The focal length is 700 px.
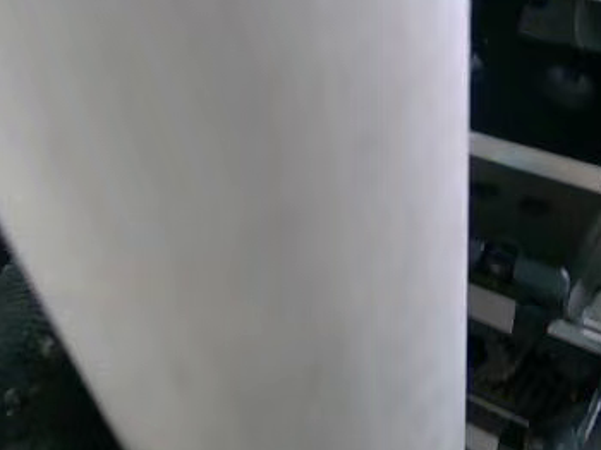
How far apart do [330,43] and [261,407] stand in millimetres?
31

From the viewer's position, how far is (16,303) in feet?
0.231

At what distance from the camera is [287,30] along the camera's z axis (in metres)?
0.048

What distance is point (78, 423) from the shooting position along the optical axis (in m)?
0.068

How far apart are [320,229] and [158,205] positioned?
0.013 meters

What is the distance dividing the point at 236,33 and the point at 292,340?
26mm

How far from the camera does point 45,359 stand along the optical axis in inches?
2.63

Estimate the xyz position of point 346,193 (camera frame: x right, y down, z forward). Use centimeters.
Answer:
(0.4, -0.3, 5.6)

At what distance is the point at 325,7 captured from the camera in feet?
0.157

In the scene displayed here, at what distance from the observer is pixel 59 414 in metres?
0.066

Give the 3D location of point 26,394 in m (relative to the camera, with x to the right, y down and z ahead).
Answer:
(-0.024, 0.015, 0.065)

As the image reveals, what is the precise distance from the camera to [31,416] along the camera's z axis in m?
0.065

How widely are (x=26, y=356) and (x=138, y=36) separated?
34 mm

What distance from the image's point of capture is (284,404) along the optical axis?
0.200 ft

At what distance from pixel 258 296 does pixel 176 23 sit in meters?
0.023

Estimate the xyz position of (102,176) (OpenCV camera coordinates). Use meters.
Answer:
(-0.015, -0.004, 0.056)

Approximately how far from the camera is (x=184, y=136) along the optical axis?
0.171 feet
